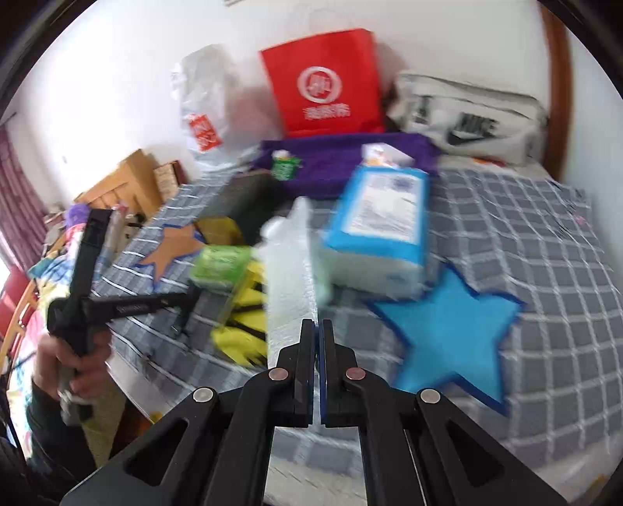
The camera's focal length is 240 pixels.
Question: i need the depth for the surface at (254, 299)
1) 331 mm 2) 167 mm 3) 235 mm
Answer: 3) 235 mm

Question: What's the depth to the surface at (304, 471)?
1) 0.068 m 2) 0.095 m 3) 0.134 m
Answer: 3) 0.134 m

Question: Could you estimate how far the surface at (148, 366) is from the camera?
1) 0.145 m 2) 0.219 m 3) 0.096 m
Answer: 2) 0.219 m

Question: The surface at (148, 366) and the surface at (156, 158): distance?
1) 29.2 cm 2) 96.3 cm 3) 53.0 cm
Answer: 2) 96.3 cm

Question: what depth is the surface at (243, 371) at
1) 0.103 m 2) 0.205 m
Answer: 2) 0.205 m

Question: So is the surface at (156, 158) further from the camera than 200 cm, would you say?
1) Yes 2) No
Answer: 2) No

